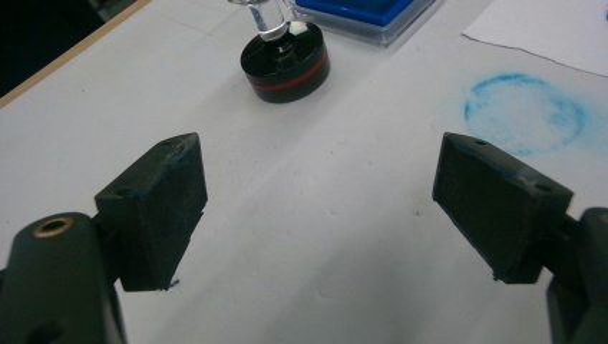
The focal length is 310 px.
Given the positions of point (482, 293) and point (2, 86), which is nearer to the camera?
point (482, 293)

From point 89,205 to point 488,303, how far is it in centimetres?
21.7

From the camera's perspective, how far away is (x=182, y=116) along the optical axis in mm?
216

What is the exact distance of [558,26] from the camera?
0.533 ft

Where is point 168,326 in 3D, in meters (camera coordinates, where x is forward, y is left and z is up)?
(0.134, 0.059, -0.067)

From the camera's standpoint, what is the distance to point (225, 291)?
0.135m

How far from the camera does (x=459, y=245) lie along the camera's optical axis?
0.118m

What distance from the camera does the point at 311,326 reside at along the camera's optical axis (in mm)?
117

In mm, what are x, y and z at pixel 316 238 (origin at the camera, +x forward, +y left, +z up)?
(137, -5, -29)

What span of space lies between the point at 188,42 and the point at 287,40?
5.48 inches

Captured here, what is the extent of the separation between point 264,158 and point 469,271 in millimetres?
110

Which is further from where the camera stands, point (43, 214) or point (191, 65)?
point (191, 65)

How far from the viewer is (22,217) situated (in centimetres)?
20.6

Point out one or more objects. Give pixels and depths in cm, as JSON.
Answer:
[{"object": "round black stamp", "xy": [286, 60], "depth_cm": 17.8}]

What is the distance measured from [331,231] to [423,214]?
39 mm

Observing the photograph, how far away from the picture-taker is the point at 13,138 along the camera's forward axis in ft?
0.889

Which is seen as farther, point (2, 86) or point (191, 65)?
point (2, 86)

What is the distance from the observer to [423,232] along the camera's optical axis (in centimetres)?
12.5
